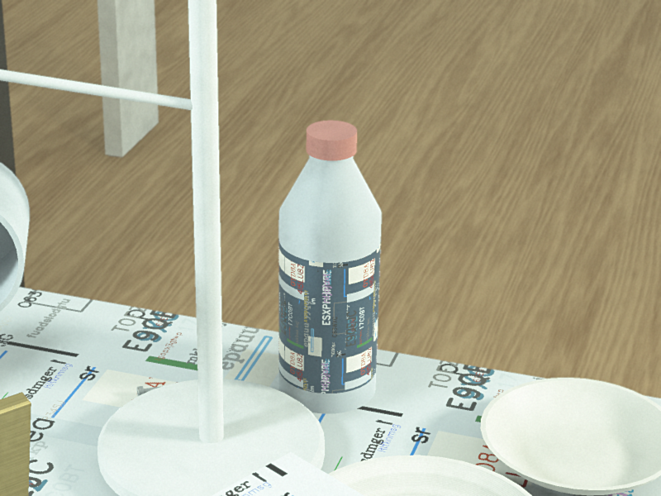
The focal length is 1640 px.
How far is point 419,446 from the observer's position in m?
0.996

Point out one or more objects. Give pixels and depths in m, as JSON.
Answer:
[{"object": "bottle", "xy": [329, 277], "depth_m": 0.982}]

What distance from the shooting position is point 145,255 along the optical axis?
2503 millimetres

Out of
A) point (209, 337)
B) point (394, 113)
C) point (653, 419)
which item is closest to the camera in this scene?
point (209, 337)

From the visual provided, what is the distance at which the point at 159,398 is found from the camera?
3.327 feet

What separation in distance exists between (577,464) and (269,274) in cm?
150.2

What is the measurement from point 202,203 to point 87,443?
0.188 m

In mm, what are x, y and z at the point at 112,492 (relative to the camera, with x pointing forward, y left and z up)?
(950, 126, -142)

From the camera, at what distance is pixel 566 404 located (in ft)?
3.351

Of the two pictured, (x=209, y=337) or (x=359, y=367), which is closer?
(x=209, y=337)

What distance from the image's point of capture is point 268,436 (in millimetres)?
978

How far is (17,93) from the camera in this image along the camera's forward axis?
3.074m

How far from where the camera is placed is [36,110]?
300.2cm

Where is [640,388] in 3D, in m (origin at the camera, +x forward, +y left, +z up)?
(2.189, -0.415, -0.188)

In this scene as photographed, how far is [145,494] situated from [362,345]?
17.0 cm

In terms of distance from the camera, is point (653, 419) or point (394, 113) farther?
point (394, 113)

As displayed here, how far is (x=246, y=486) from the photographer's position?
620 mm

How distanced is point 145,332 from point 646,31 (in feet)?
8.211
